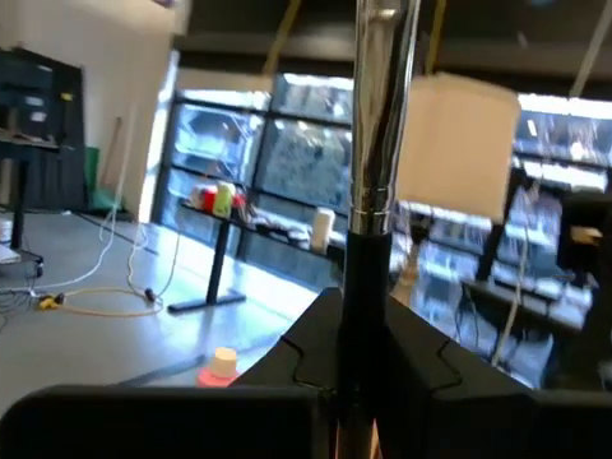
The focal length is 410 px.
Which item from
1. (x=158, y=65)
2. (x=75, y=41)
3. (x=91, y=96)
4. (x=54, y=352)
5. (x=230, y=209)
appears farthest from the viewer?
(x=158, y=65)

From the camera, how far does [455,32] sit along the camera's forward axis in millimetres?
3318

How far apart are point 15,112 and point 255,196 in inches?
92.75

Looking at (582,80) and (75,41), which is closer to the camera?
(582,80)

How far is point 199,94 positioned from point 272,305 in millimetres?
2700

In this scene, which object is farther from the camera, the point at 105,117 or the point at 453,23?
the point at 105,117

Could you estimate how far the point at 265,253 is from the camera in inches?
177.25

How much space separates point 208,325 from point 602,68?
131.26 inches

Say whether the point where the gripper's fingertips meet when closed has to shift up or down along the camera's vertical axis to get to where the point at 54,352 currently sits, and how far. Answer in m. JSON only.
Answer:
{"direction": "down", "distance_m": 0.618}

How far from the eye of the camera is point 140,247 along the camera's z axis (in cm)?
425.5

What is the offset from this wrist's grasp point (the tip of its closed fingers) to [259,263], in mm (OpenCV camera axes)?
(-521, 351, 4432)

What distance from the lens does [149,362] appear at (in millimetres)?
2244

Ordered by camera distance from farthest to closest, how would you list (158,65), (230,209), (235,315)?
(158,65), (235,315), (230,209)

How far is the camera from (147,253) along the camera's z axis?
4.090m

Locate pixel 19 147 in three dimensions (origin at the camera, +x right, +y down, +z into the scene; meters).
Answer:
(-1.881, -0.540, 2.716)

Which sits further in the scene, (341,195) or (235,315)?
(341,195)

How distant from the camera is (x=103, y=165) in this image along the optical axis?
179.36 inches

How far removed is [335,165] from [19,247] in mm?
2766

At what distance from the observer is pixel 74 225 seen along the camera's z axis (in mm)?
4374

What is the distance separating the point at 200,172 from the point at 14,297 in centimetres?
260.5

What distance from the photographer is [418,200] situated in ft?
2.049

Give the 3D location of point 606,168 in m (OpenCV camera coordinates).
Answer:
(2.134, -0.430, 2.884)

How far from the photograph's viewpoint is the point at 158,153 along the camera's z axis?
193.08 inches

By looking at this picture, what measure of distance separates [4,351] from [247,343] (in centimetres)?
132.5

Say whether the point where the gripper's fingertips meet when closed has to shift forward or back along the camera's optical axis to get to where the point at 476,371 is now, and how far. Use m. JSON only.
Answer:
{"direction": "back", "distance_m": 0.047}

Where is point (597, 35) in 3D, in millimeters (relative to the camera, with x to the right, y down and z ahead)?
(2037, -1360, 2845)

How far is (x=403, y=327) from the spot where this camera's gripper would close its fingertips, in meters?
0.030
